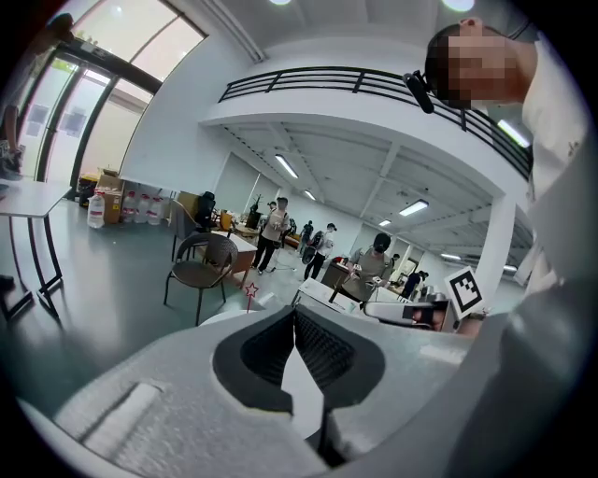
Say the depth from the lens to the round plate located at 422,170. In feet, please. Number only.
No round plate visible

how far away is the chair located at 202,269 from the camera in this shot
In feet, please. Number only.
3.7

